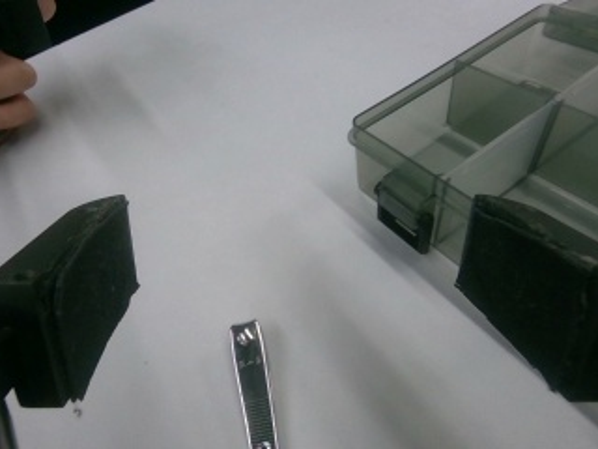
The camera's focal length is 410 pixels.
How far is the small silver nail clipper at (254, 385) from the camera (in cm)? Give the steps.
Physical size ≈ 1.1 cm
Endpoints: (238, 388), (268, 383)
Size in the image = √((268 - 238)² + (388 - 383)²) = 30 px
Depth = focal length · physical size / size in the image = 410 · 1.1 / 30 = 15.0 cm
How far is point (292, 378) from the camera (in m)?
0.15
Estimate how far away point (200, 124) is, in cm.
26.9
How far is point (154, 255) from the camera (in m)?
0.21
